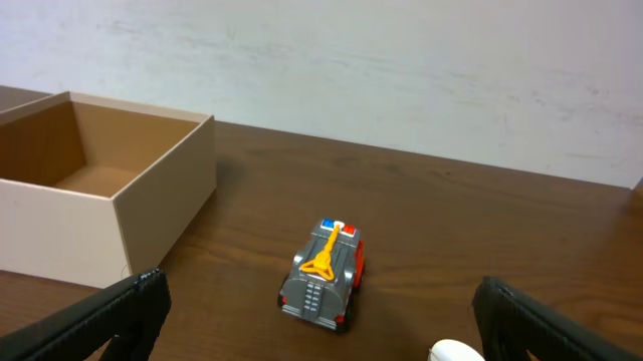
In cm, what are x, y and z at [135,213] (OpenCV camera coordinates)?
(-14.6, 2.7, 25.7)

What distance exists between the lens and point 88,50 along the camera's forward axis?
0.59 metres

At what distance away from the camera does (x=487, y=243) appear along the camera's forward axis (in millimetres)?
402

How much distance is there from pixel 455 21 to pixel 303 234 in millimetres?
390

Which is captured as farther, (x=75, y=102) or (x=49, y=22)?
(x=49, y=22)

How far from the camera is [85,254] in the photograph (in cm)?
26.0

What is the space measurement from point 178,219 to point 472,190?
1.410 ft

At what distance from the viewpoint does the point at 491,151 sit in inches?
23.01

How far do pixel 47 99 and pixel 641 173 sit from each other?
0.90 m

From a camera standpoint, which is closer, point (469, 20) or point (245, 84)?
point (469, 20)

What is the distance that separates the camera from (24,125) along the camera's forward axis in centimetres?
33.5

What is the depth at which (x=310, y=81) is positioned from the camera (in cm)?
56.2

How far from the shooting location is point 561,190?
55.5cm

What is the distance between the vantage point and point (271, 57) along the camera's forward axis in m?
0.55

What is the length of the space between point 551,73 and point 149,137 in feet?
1.95

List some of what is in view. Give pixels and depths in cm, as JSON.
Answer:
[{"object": "car", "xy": [324, 273], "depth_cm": 23.6}]

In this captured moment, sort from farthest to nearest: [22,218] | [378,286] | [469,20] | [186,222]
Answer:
[469,20] → [186,222] → [378,286] → [22,218]

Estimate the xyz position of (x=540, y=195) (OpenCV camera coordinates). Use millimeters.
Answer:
(364, 26, 531)
